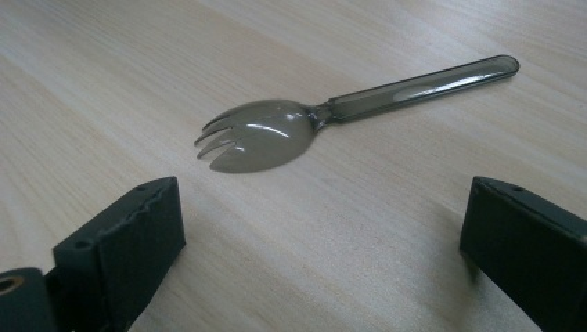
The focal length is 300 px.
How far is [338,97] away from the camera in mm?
124

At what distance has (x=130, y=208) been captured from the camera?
0.065 metres

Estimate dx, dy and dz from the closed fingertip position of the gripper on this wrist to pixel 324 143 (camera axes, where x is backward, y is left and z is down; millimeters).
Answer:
(-6, -4, -15)

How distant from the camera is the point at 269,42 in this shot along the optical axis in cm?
14.3

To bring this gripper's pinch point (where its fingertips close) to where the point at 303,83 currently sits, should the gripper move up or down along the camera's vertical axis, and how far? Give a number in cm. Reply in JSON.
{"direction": "up", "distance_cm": 4.2}

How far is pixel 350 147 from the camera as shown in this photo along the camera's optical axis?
11.7 centimetres

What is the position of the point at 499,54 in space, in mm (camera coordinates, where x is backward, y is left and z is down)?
(-140, -97, -52)

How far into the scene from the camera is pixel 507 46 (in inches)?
5.63

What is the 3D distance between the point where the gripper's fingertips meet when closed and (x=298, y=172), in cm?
0.8

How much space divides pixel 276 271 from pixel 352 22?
0.405 ft

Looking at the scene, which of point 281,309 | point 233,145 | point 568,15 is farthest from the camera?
point 568,15

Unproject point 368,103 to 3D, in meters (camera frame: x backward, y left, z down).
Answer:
(-0.123, -0.031, -0.026)

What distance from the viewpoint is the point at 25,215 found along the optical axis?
10.5 centimetres

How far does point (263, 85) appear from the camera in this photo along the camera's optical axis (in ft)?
0.431

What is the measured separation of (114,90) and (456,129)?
0.475 feet

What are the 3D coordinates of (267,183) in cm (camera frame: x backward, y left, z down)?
(-11.0, 0.9, 0.6)

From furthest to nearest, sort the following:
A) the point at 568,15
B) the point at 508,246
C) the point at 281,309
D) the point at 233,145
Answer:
the point at 568,15 → the point at 233,145 → the point at 281,309 → the point at 508,246

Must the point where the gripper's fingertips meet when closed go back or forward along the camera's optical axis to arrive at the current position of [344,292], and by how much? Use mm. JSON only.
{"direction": "back", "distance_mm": 19}

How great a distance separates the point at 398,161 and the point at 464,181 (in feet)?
0.082

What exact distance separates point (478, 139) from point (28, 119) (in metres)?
0.183

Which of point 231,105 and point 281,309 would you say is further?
point 231,105

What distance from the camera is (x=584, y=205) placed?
0.107 m

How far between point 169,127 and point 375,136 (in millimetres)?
83

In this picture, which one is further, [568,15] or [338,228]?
[568,15]

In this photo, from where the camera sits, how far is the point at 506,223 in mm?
70

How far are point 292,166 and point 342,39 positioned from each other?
73mm

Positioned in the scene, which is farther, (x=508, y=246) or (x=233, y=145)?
(x=233, y=145)
